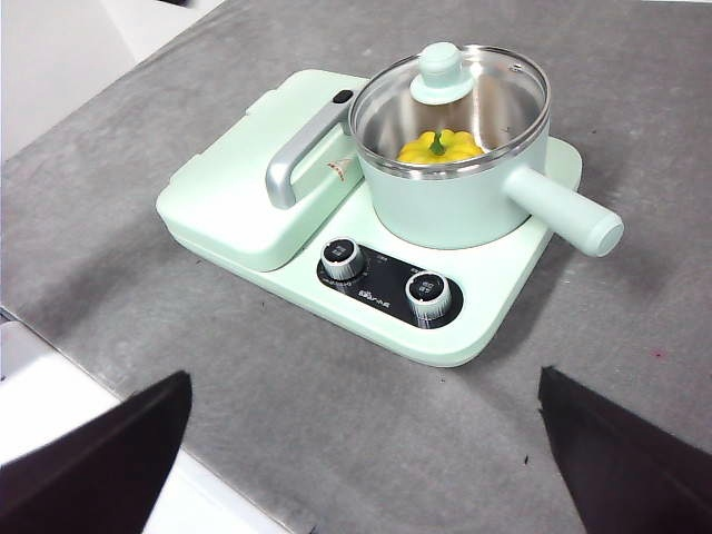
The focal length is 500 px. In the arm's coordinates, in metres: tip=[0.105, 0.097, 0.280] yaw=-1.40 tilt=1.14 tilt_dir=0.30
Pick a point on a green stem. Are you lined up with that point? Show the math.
Green stem: at (436, 147)
Going straight down, the gripper lands: below the picture
Offset right in the picture ≈ 0.023 m
Offset up in the picture ≈ 0.295 m
Picture right, in the arm's axes = (cos(yaw), sin(yaw)) = (cos(-1.40), sin(-1.40)) = (0.170, -0.985)
Picture up, in the arm's axes = (-sin(yaw), cos(yaw)) = (0.985, 0.170)
Move = offset right × picture right + offset up × picture up = 0.023 × (0.170, -0.985) + 0.295 × (0.985, 0.170) = (0.294, 0.027) m
Target = tip + move = (0.105, 0.097) + (0.294, 0.027) = (0.399, 0.124) m
Distance to move = √(0.294² + 0.027²) = 0.295 m
Lined up (within 0.02 m)? 0.295 ≥ 0.02, so no
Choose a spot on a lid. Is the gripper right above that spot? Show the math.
Lid: at (485, 91)
Going straight down, the gripper lands: below the picture
Offset right in the picture ≈ 0.069 m
Offset up in the picture ≈ 0.324 m
Picture right, in the arm's axes = (cos(yaw), sin(yaw)) = (cos(-1.40), sin(-1.40)) = (0.170, -0.985)
Picture up, in the arm's axes = (-sin(yaw), cos(yaw)) = (0.985, 0.170)
Move = offset right × picture right + offset up × picture up = 0.069 × (0.170, -0.985) + 0.324 × (0.985, 0.170) = (0.331, -0.013) m
Target = tip + move = (0.105, 0.097) + (0.331, -0.013) = (0.436, 0.084) m
Distance to move = √(0.331² + (-0.013)²) = 0.331 m
Lined up (within 0.02 m)? 0.331 ≥ 0.02, so no
